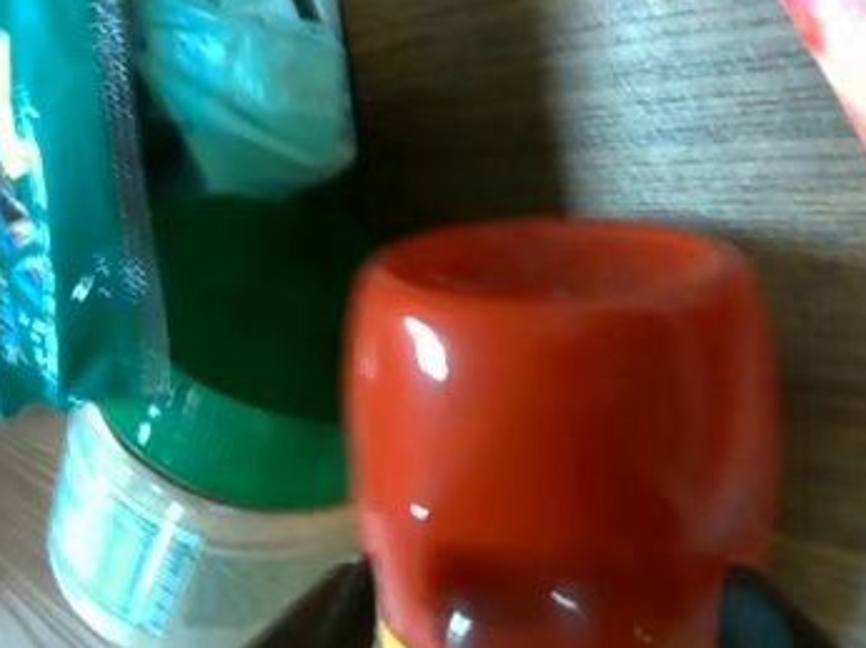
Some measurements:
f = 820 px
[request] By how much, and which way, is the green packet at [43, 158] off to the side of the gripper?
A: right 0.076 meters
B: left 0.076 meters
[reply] B: left 0.076 meters
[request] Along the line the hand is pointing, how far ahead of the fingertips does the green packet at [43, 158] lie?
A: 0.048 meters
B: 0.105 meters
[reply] A: 0.048 meters
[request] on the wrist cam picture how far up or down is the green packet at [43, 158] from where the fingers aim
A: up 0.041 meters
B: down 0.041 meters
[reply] A: up 0.041 meters
